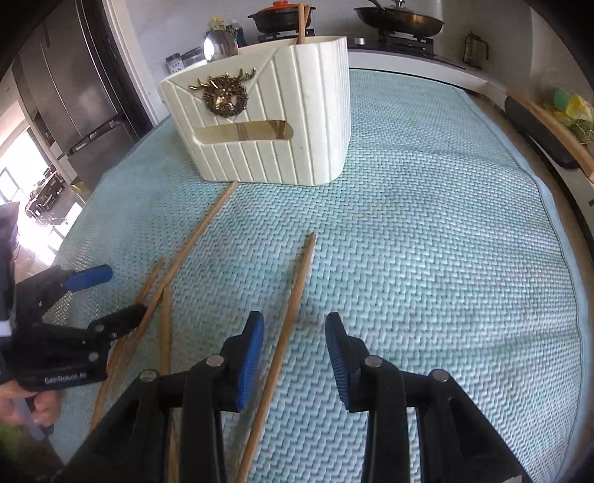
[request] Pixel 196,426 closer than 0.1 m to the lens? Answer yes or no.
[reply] yes
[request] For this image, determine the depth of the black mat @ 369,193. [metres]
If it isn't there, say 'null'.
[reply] null
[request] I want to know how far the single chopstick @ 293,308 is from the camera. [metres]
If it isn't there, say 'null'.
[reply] 0.14 m
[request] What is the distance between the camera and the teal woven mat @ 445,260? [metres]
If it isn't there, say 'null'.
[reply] 0.14 m
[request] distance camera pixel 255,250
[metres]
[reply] 0.17 m
